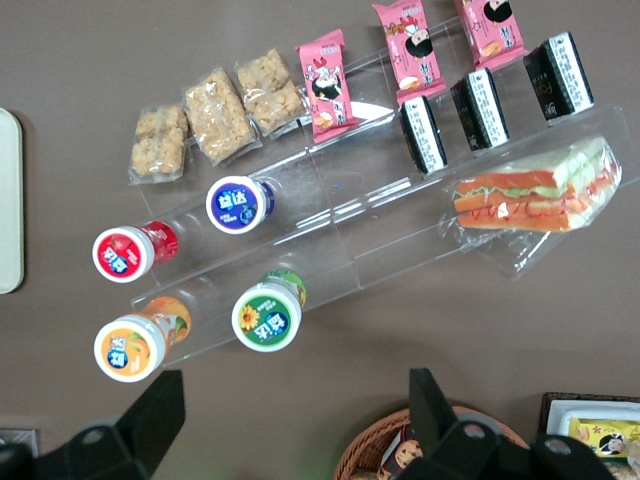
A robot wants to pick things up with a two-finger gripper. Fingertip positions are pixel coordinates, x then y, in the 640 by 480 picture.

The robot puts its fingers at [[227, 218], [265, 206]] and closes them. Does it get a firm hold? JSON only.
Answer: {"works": false, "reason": "too_narrow"}

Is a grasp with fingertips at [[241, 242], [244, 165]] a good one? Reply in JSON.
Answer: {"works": true}

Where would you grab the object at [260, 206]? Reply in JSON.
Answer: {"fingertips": [[236, 168], [248, 240]]}

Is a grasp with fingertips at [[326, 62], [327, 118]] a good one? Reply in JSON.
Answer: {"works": false, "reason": "too_narrow"}

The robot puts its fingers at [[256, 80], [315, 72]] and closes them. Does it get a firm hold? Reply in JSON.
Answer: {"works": false, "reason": "finger_hits_object"}

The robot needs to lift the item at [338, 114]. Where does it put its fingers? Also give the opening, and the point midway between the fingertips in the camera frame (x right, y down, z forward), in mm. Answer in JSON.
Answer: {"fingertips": [[300, 96], [353, 84]], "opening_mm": 67, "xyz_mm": [3, -186, 474]}

